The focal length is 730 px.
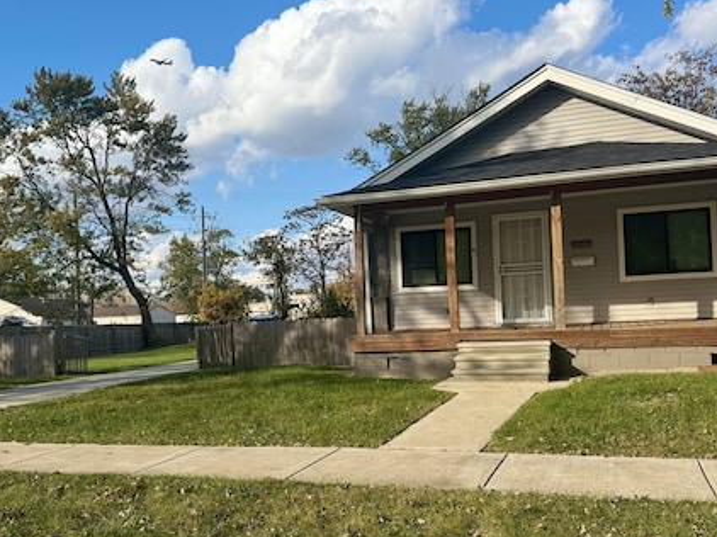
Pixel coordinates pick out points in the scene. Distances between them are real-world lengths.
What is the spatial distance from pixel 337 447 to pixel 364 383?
4.81 metres

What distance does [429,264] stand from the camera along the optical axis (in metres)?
15.0

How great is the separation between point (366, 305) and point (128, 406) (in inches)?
209

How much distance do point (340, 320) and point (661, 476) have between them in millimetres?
11987

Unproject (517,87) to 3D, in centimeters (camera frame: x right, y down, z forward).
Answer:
(314, -357, 1497)

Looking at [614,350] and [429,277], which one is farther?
[429,277]

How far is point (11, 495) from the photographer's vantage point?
18.4 feet

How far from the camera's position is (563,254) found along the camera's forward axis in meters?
13.9

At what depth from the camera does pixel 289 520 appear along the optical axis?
4762 mm

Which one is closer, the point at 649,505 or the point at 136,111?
the point at 649,505

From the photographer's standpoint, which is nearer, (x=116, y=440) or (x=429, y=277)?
(x=116, y=440)

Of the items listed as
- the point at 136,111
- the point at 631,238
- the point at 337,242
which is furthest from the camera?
the point at 136,111

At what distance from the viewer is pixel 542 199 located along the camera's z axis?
14.3 metres

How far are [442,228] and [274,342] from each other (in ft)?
18.0

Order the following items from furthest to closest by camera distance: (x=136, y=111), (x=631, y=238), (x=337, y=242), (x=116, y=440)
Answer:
(x=136, y=111), (x=337, y=242), (x=631, y=238), (x=116, y=440)

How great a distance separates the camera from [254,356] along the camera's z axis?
18114mm

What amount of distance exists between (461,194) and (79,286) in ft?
120

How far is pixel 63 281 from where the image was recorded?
44264mm

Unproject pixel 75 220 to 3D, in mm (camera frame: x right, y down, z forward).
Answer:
(-14582, -2489, 37380)

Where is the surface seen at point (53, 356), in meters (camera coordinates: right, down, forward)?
(-8.77, 2.51, 20.61)

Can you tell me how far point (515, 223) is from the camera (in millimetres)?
14641

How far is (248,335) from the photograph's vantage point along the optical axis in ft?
59.5

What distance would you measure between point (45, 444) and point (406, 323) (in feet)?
27.2
